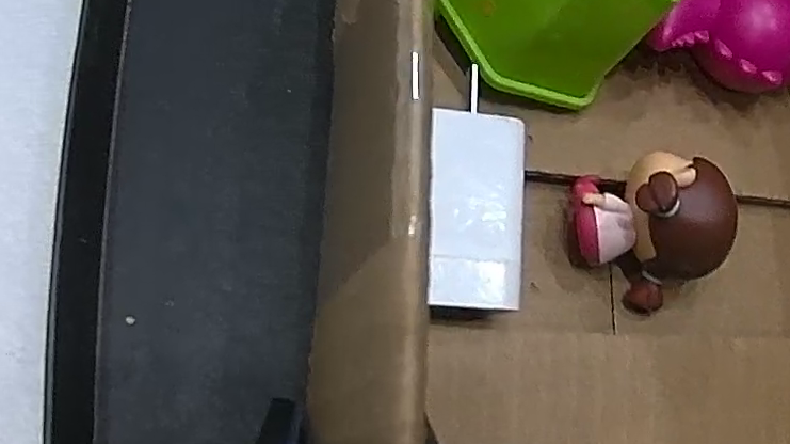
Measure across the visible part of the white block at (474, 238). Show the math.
Physical span ≈ 5.0 cm
Edges: (473, 314), (478, 112)
Span in pixels = √((478 − 473)² + (314 − 112)²) = 202 px
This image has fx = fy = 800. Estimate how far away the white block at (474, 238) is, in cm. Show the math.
Distance = focal length × physical span ÷ span in pixels = 800 × 5.0 ÷ 202 = 19.8 cm
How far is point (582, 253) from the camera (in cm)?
21.2
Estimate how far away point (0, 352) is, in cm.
20.0
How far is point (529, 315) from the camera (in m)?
0.207
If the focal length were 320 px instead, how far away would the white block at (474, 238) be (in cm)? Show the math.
Distance = focal length × physical span ÷ span in pixels = 320 × 5.0 ÷ 202 = 7.9 cm
